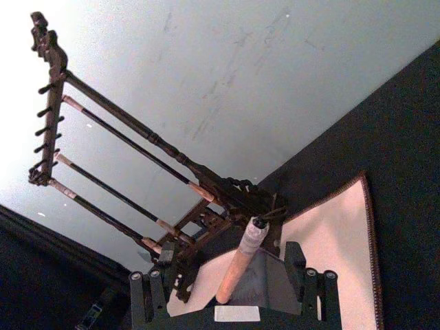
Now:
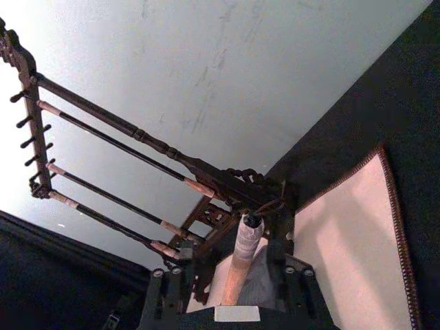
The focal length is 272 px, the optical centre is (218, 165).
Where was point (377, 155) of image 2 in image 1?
[359, 181]
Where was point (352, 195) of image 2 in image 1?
[335, 213]
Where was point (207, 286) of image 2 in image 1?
[190, 285]
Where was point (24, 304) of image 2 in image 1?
out of view
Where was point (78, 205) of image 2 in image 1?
[76, 195]
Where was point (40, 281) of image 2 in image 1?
[12, 269]
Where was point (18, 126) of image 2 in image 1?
[38, 115]
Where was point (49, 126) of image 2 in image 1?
[63, 117]
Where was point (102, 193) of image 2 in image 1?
[104, 187]
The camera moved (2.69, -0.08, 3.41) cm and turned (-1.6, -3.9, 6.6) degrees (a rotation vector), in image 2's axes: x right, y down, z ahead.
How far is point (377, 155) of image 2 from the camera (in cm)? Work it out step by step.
Same point in image 1: (359, 181)
Lens distortion: small
Corrected for the turn = (359, 181) rotated by (1.6, 3.9, -6.6) degrees = (384, 156)
Parallax in x = 384 − 377 = 7 px, too small to triangulate
Depth by eye ≈ 22.6 cm
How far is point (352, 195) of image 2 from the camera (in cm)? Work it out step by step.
Same point in image 1: (335, 213)
Lens distortion: small
Corrected for the turn = (335, 213) rotated by (1.6, 3.9, -6.6) degrees = (362, 191)
Parallax in x = 362 − 352 = 10 px
Pixels from centre = 362 − 218 = 144 px
Depth = (focal length × move right − pixels from centre × move ahead) ÷ parallax = (272 × 2.69 − 144 × 3.41) ÷ 10 = (731.68 − 491.04) ÷ 10 = 240.64 ÷ 10 = 24.1 cm
